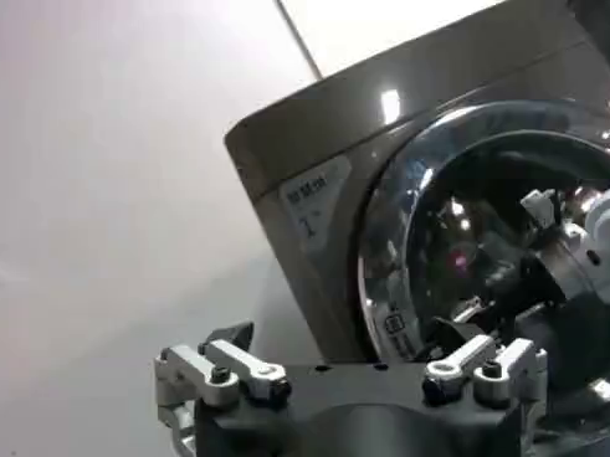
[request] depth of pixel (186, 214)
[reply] 4.2ft
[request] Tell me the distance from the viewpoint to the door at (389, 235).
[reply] 1.9ft
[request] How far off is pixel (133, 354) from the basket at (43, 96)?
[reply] no basket in view
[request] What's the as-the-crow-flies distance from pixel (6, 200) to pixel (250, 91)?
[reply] 2.7ft
